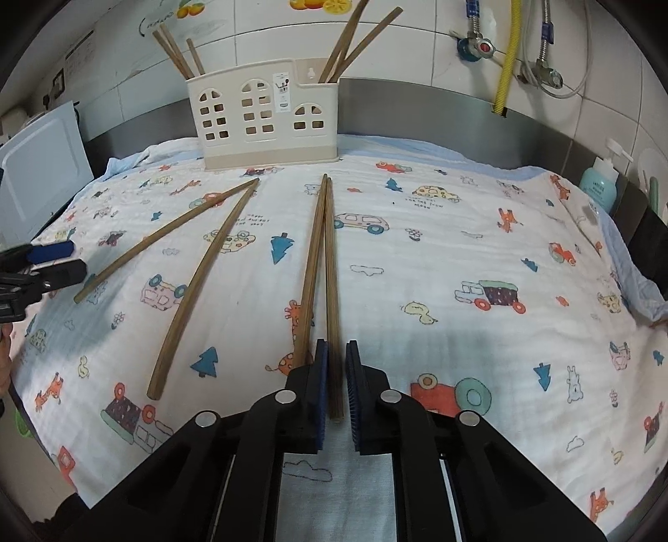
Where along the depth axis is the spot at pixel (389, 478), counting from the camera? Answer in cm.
From the lens, the spot at pixel (389, 478) is about 8.5 centimetres away.
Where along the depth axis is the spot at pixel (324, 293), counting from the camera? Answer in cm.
From the lens, the spot at pixel (324, 293) is about 15.8 centimetres away.
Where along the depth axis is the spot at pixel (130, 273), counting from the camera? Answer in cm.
From the lens, the spot at pixel (130, 273) is about 17.3 centimetres away.
